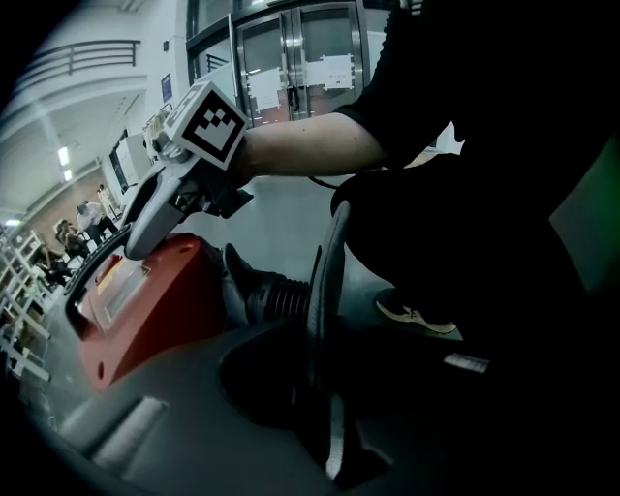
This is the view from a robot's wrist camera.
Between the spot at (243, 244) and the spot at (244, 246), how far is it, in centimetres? It's about 2.2 cm.
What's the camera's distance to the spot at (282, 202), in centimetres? Somewhere near 128.7 cm.
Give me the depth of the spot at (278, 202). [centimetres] 129.3 cm.
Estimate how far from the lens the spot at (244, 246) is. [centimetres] Close to 83.7 cm.
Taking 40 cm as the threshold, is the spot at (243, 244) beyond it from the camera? Yes
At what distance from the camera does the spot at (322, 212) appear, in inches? It's roughly 43.2 in from the lens.
